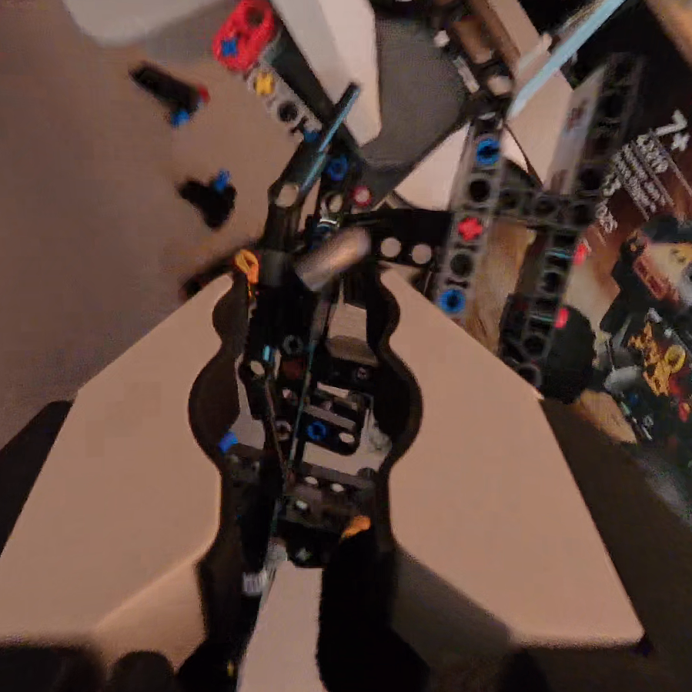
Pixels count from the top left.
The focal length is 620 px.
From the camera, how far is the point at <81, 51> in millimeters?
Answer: 270 millimeters
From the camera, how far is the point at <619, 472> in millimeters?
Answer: 85 millimeters
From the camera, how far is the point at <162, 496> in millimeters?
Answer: 76 millimeters
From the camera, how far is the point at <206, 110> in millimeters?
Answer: 303 millimeters
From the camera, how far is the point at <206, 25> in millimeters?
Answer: 171 millimeters
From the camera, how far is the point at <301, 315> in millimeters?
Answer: 140 millimeters
